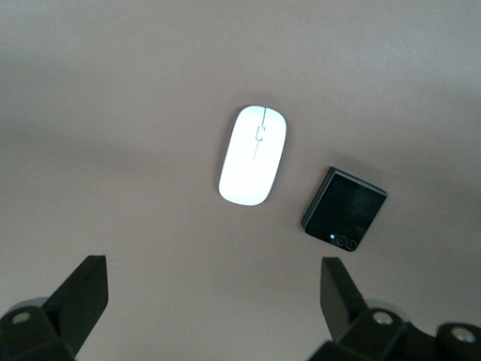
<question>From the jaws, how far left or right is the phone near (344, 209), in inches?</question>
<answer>From here, 5.2in right.</answer>
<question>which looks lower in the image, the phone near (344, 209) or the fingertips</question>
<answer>In the image, the fingertips appear lower than the phone near (344, 209).</answer>
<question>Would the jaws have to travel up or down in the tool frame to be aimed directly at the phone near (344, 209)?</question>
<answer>It's down.</answer>
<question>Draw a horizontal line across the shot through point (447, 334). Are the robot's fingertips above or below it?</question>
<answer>The robot's fingertips appear above point (447, 334) in the shot.</answer>
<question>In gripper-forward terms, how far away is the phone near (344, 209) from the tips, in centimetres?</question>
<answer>24.5cm from the fingertips.</answer>
